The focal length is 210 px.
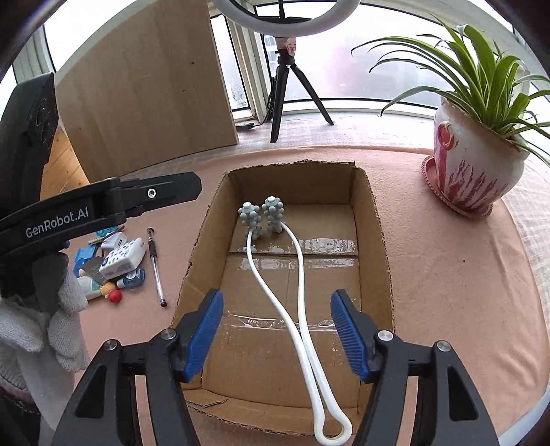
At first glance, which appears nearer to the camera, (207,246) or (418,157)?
(207,246)

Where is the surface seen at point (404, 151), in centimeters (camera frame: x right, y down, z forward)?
(24.6, -16.6, 32.7)

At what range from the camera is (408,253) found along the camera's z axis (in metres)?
0.22

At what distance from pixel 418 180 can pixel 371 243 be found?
0.19 meters

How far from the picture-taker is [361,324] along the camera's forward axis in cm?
8.0

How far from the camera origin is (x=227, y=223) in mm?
254

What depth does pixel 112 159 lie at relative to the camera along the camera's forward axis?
43.4 cm

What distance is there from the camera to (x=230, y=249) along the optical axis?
255 mm

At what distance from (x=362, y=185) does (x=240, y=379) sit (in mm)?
238

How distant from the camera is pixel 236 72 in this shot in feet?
1.31

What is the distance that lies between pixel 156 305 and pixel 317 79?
22.70 inches

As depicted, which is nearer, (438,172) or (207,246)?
(207,246)

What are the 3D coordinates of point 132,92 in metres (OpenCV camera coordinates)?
(-0.324, -0.330, 0.310)

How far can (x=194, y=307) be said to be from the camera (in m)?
0.18

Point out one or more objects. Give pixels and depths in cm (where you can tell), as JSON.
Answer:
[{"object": "pen", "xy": [154, 264], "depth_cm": 26.5}, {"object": "potted spider plant", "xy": [474, 164]}, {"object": "wooden board", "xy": [148, 89], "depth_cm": 31.2}, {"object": "open cardboard box", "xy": [374, 213], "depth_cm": 18.3}, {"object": "star-patterned white box", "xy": [124, 257], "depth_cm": 23.6}]

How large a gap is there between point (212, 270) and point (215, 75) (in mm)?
363

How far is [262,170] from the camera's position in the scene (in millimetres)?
250

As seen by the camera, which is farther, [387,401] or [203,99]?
[203,99]
